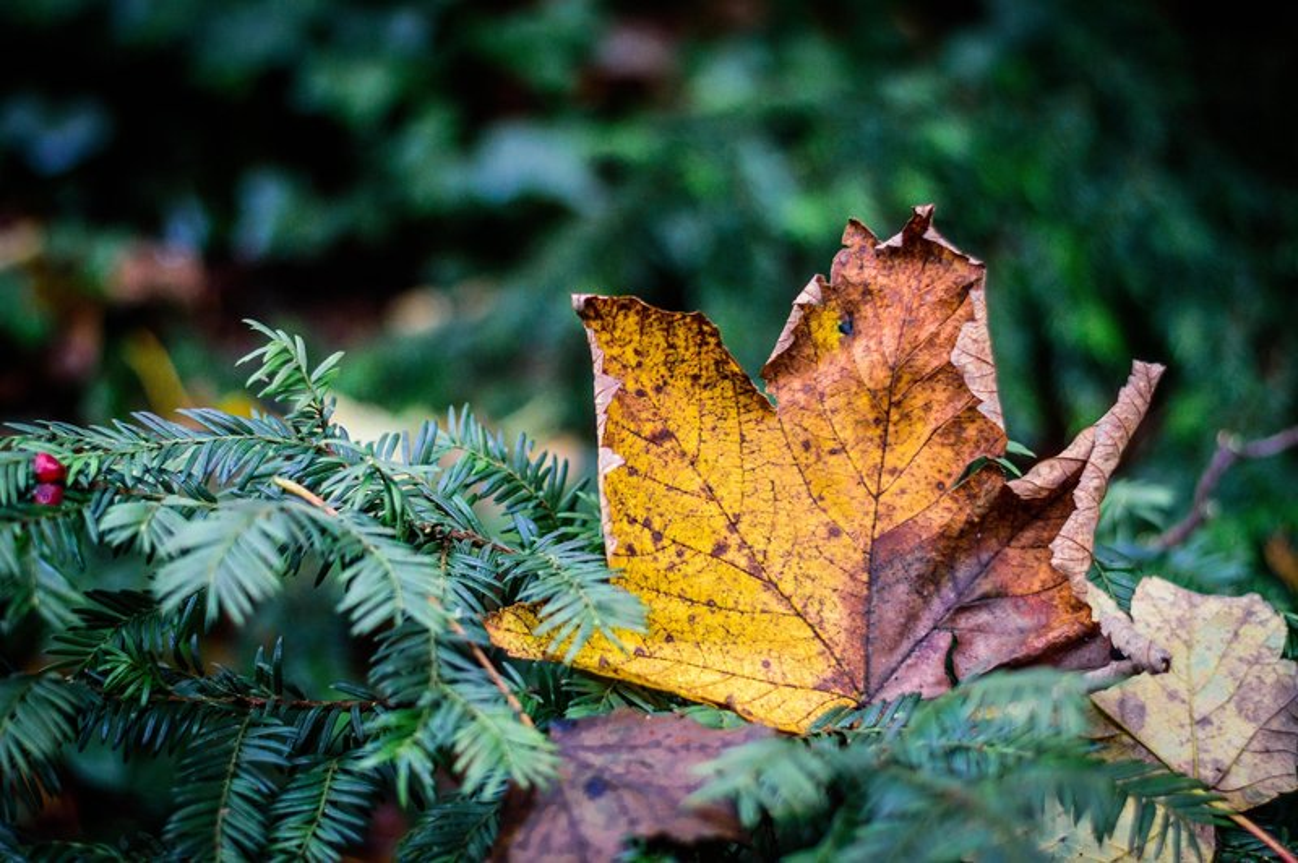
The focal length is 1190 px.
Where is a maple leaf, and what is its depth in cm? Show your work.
Position in the image: (838, 495)
Endpoints: (487, 622), (1100, 490)
Apparent size = √((1100 − 487)² + (622 − 490)²) = 627 px
Physical size ≈ 14.0 cm
Depth = focal length × physical size ÷ apparent size = 1190 × 14.0 ÷ 627 = 26.6 cm
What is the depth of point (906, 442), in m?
0.272
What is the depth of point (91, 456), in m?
0.248
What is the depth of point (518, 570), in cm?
25.7
